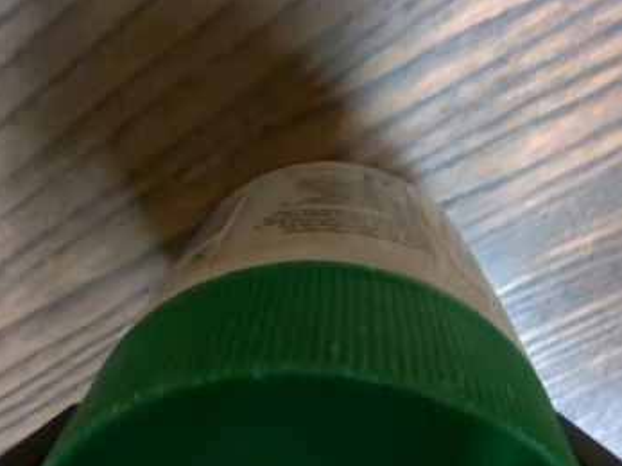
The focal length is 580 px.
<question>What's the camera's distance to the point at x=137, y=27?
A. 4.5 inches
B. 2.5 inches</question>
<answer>A</answer>
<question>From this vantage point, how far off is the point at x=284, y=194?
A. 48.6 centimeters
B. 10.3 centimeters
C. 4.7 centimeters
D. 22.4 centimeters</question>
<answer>B</answer>
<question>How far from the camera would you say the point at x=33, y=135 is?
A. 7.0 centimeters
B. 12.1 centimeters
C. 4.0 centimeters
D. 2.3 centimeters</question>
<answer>B</answer>
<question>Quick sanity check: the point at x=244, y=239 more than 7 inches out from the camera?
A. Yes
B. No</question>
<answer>B</answer>
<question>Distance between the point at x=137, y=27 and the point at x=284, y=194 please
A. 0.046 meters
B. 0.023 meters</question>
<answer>A</answer>
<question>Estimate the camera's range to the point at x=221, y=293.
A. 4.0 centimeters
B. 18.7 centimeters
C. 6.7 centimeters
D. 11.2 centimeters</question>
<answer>C</answer>
